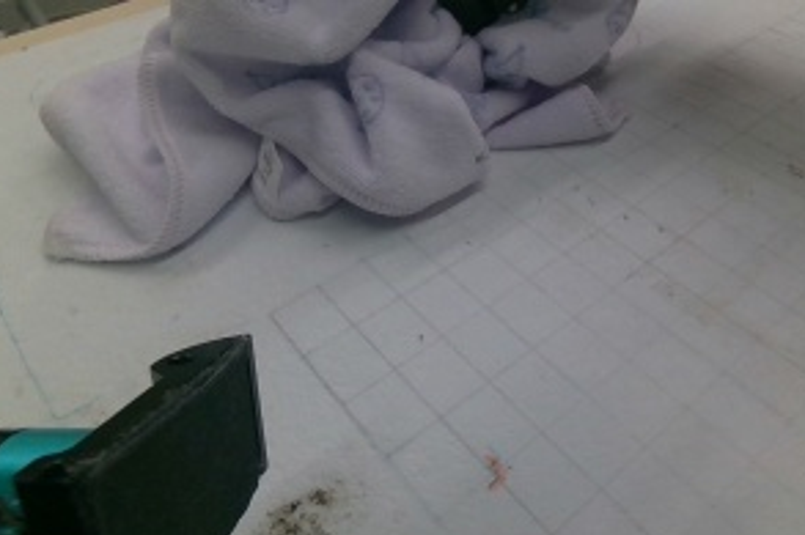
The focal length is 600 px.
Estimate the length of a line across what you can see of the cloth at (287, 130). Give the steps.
Physical span ~ 23.3 cm
Edges: (50, 130), (614, 130)
Span in pixels = 614 - 50 = 564 px
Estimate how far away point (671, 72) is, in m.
0.30
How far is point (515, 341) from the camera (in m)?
0.20
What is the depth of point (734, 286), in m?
0.21
